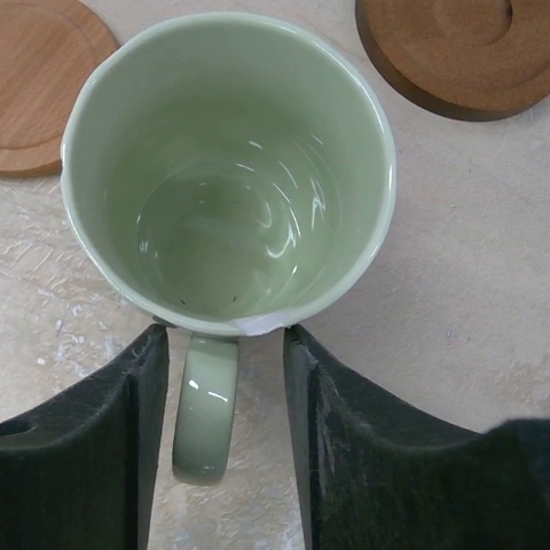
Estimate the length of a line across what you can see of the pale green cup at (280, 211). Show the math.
Real span ≈ 7.8 cm
Endpoints: (110, 284), (395, 163)
Span in pixels = √((395 − 110)² + (284 − 163)²) = 310 px
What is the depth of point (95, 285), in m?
0.206
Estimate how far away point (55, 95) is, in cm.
21.3
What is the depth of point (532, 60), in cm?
22.9
